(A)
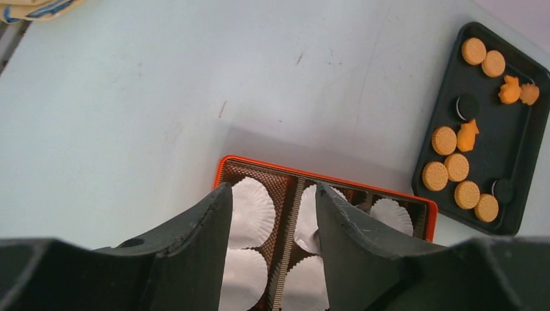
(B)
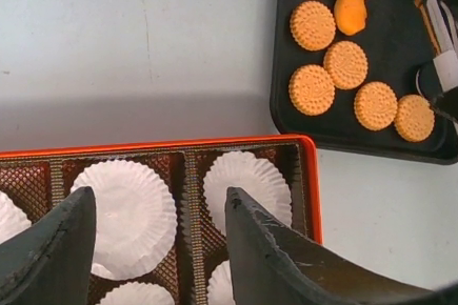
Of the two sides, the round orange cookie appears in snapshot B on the right.
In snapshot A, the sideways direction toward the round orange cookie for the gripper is right.
